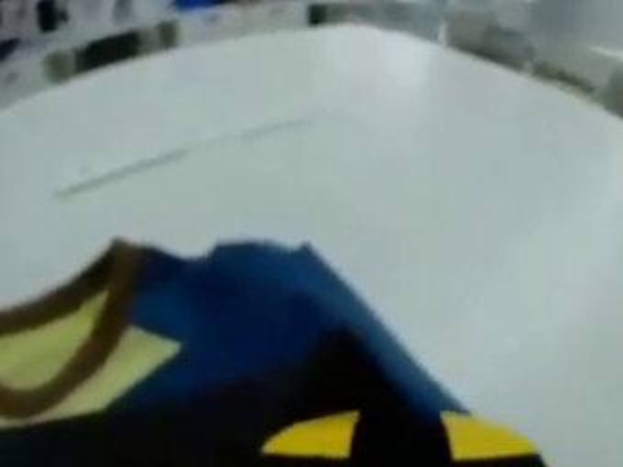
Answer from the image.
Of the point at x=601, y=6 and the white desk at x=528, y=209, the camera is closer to the white desk at x=528, y=209.
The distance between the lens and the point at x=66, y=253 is 24cm.
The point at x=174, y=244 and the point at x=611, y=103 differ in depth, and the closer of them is the point at x=174, y=244.
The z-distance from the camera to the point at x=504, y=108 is 44cm.
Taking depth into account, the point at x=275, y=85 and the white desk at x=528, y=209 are 37cm apart.
